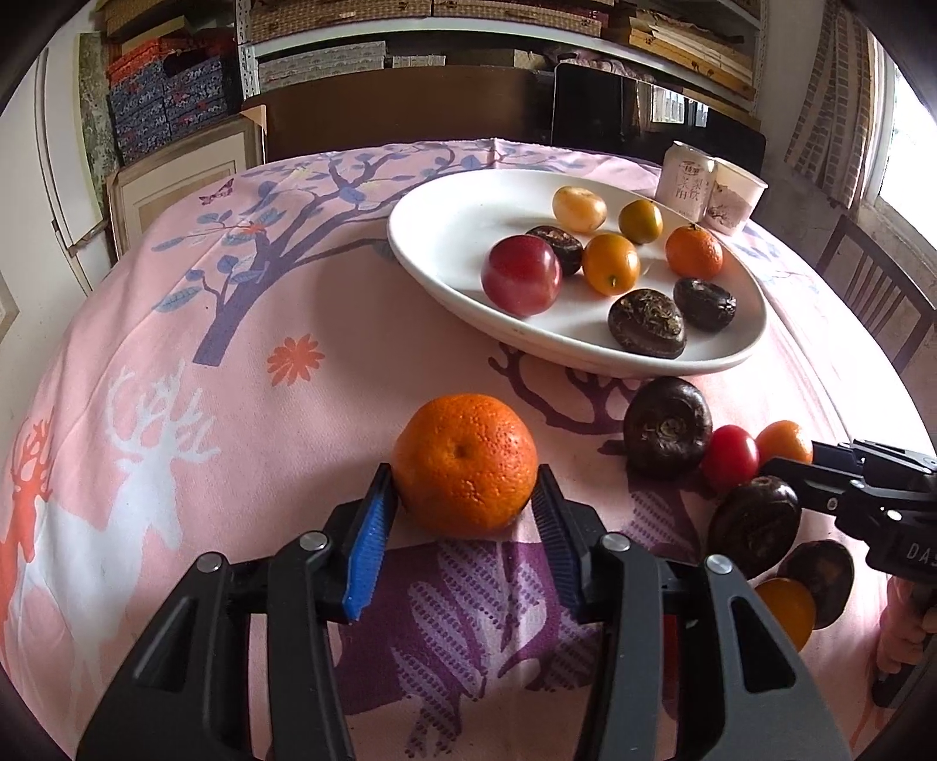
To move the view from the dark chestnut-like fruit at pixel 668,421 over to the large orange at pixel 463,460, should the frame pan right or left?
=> left
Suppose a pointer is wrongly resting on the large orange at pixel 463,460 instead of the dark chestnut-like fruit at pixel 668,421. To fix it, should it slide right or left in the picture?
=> right
